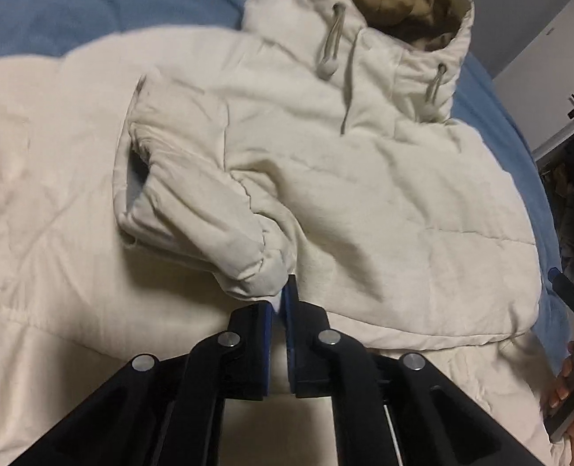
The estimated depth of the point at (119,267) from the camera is 10.5 cm.
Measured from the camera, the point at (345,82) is 20.0 cm away.
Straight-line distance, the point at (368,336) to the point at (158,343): 10.5 cm.
